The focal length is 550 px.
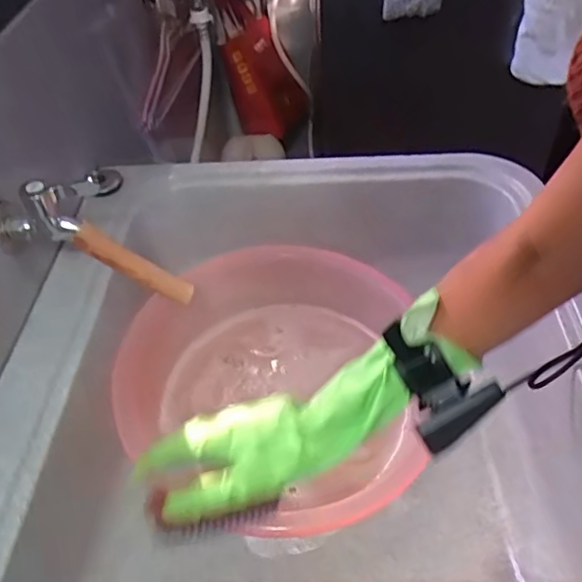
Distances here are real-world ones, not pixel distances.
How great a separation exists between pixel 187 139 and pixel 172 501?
129.1cm

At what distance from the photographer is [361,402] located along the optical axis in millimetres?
398

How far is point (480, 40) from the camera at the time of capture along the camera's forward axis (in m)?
1.443

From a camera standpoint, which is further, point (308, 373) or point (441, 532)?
point (308, 373)

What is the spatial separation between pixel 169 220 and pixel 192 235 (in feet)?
0.117

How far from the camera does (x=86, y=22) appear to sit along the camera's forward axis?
94.3cm

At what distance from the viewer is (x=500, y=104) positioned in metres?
1.642

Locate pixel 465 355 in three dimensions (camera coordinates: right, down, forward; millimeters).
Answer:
(125, 47, 397)

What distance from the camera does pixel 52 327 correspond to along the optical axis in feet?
1.815

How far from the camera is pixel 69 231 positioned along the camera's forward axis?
0.524 meters

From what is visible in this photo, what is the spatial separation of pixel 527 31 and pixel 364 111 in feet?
1.679

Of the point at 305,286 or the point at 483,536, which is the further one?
the point at 305,286

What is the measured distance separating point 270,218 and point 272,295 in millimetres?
107

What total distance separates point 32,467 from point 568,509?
0.500 meters

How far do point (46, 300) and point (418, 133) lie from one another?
1373 mm

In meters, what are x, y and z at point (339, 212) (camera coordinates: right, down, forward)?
(0.063, -0.102, 0.715)

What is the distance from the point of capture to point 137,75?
1.145 m

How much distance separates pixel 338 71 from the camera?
1354 mm

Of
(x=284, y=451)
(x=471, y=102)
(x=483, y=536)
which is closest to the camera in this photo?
(x=284, y=451)

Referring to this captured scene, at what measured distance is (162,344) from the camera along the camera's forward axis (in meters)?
0.691

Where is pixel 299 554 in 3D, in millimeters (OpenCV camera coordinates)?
(9, 277, 580)

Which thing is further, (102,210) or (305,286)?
(305,286)

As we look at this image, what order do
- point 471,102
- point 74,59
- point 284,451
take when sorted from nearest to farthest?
point 284,451
point 74,59
point 471,102
